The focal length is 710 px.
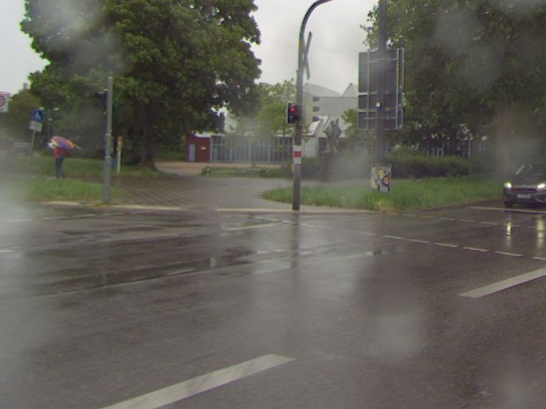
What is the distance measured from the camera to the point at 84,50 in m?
40.0

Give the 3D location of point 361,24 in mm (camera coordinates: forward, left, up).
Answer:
(33920, -4205, 8357)

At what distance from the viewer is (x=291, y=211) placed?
19.2 metres

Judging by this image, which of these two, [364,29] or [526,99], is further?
[526,99]

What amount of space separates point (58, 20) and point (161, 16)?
15.6 ft

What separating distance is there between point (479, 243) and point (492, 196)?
1358 centimetres

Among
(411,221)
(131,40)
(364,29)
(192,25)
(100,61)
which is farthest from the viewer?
(192,25)

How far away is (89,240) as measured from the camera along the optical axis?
12.3m

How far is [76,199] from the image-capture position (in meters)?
20.5

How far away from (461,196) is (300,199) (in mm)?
5200

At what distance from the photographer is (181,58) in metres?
39.1

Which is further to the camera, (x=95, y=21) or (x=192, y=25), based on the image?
(x=192, y=25)

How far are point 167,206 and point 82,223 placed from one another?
12.3ft

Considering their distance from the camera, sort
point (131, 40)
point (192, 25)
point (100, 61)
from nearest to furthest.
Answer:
point (131, 40)
point (100, 61)
point (192, 25)

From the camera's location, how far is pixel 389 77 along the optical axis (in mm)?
23092

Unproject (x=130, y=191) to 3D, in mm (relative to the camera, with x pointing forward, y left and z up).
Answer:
(23849, 4364, 433)

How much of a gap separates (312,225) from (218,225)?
214 inches

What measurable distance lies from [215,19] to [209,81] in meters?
3.15

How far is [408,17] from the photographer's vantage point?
84.8ft

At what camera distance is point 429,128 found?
52992mm

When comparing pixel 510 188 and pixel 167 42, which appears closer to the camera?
pixel 510 188

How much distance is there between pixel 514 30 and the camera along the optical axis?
31.8 meters

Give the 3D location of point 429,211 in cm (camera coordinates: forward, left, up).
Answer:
(2184, -483, -24)
